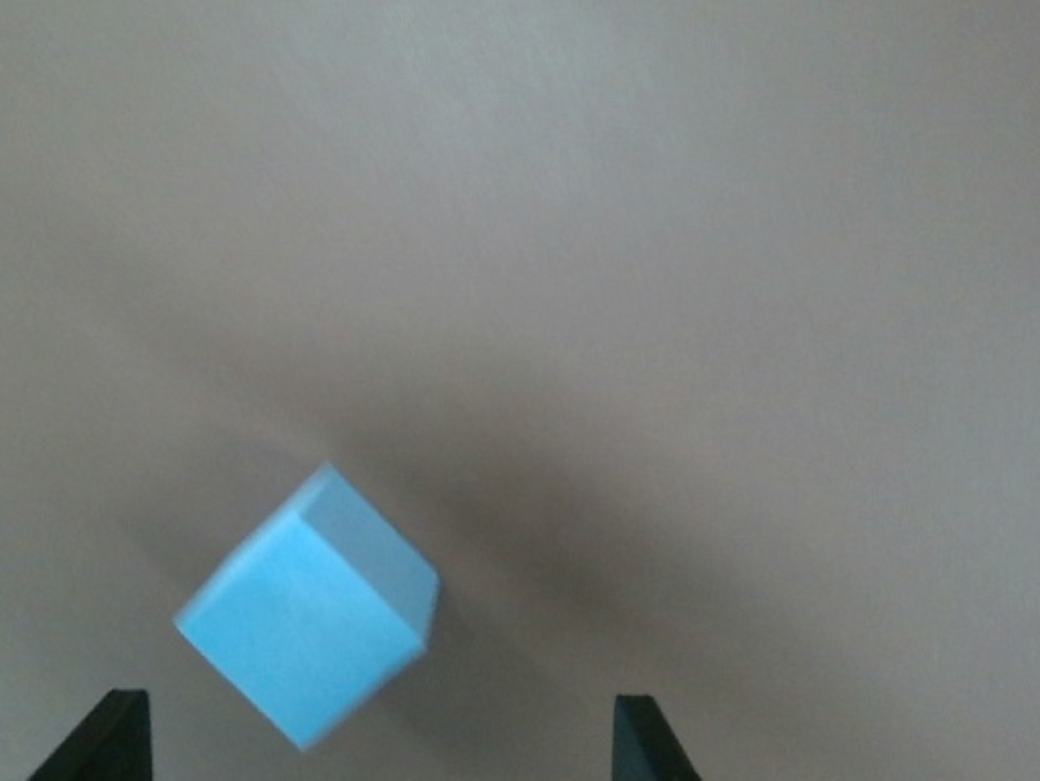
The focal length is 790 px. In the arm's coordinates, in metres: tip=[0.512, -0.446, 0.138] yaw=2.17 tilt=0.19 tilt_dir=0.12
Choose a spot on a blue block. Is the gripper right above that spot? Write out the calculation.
Blue block: at (311, 627)
Going straight down, the gripper lands at: (440, 477)
Offset right in the picture ≈ -0.029 m
Offset up in the picture ≈ -0.013 m
Picture right, in the arm's axes = (cos(yaw), sin(yaw)) = (cos(2.17), sin(2.17)) = (-0.564, 0.826)
Picture up, in the arm's axes = (-sin(yaw), cos(yaw)) = (-0.826, -0.564)
Move = offset right * picture right + offset up * picture up = -0.029 * (-0.564, 0.826) + (-0.013) * (-0.826, -0.564) = (0.027, -0.017) m
Goal = tip + move = (0.512, -0.446) + (0.027, -0.017) = (0.539, -0.463) m
Distance to move = sqrt(0.027^2 + (-0.017)^2) = 0.032 m
Lined up (within 0.02 m)? 0.032 >= 0.02, so no
